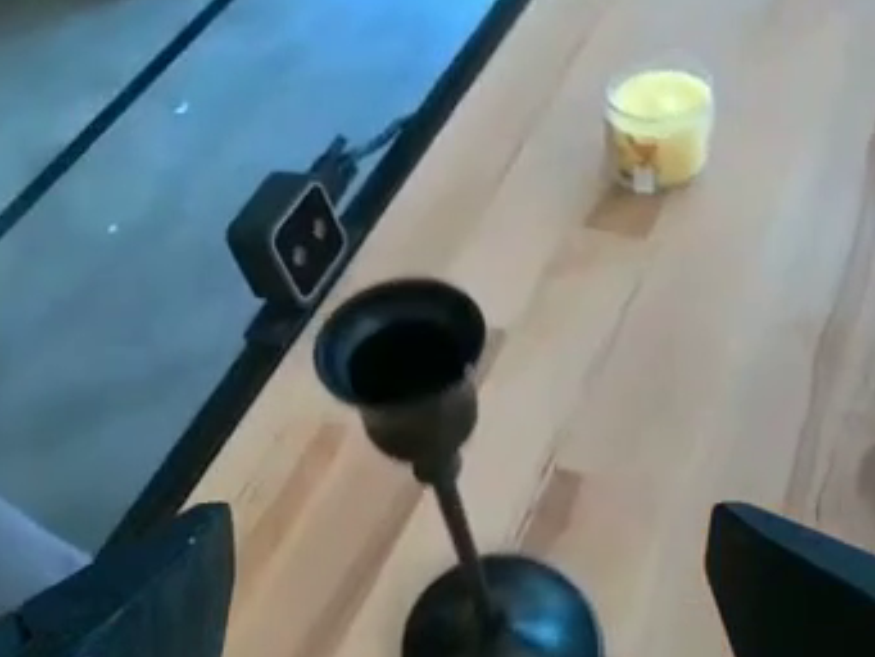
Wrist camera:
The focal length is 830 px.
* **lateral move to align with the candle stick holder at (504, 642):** Right 20 mm
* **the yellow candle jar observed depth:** 377 mm
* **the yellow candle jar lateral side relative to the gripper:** Right
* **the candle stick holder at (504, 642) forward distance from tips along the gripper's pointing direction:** 125 mm
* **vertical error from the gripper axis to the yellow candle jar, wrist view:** Up 40 mm
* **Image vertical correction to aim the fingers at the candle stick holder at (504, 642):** Down
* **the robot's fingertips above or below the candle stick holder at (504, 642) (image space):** Above
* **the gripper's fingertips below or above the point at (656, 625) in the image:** Above
